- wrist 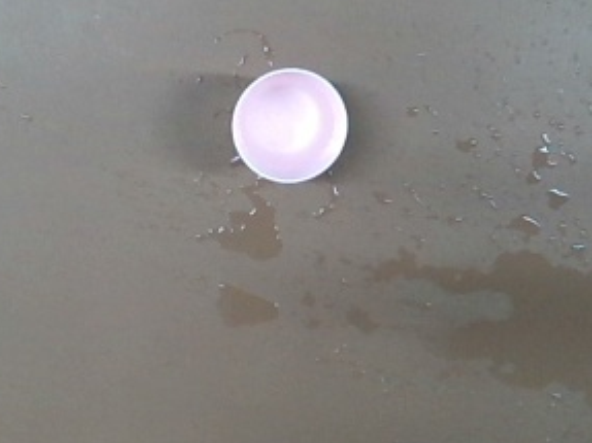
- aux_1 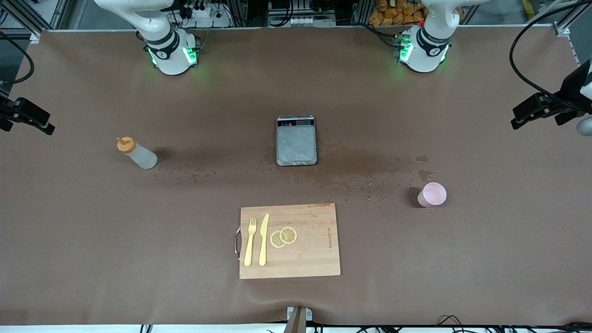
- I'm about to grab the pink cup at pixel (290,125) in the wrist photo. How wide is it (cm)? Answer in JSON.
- {"result_cm": 8.0}
